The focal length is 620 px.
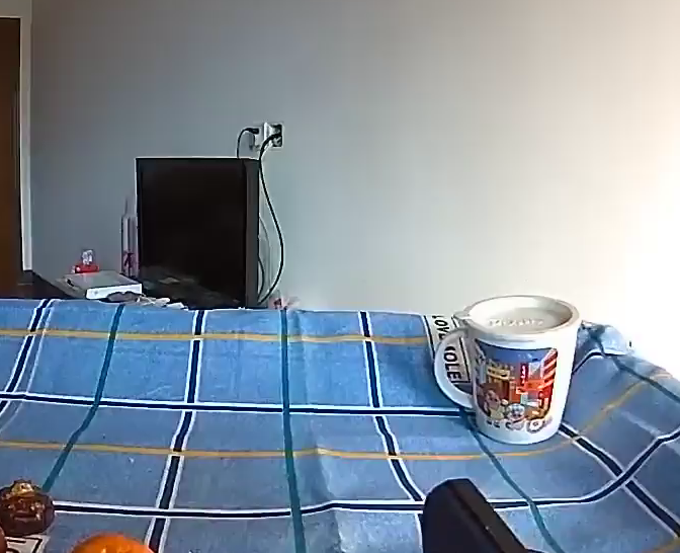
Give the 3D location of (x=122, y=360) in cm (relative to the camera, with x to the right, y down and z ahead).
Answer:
(-18.8, 7.3, 51.5)

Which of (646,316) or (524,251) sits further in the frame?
(524,251)

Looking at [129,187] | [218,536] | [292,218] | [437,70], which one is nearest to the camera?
[218,536]

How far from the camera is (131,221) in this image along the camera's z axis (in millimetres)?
2714

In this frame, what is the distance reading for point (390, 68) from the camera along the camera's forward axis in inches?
60.63

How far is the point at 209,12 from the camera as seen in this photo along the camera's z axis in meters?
2.13

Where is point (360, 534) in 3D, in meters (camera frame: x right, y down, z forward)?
(0.017, 0.142, 0.330)

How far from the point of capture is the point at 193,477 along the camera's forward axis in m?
0.38

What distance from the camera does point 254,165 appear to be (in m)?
1.75

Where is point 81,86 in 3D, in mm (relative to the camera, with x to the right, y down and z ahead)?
(-1423, -1110, 3216)

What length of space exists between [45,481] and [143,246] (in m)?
2.06

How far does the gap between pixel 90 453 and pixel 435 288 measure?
1187 mm

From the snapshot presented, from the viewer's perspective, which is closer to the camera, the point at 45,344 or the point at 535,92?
the point at 45,344

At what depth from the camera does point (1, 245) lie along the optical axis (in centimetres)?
412.2

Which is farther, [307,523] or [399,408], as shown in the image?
[399,408]

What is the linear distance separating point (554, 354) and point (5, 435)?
416 millimetres

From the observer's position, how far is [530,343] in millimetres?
447

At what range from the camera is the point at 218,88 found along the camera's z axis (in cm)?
214.4

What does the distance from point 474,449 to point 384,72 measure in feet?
4.17

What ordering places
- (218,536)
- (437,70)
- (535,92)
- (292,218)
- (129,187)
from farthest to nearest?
(129,187)
(292,218)
(437,70)
(535,92)
(218,536)

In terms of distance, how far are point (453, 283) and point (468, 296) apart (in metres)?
0.05

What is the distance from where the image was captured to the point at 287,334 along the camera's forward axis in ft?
1.85

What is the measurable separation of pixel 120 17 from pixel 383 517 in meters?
2.97
